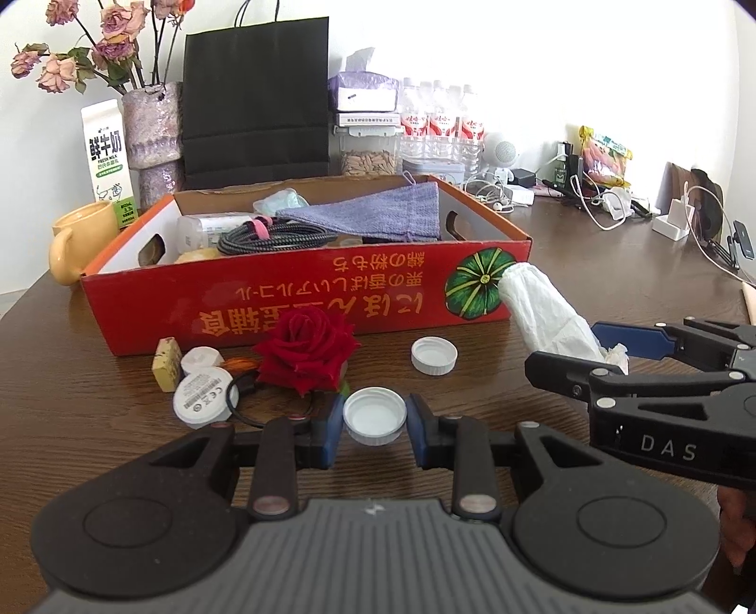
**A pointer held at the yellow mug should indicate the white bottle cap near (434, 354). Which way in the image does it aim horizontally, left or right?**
right

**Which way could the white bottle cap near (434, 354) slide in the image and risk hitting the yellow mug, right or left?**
left

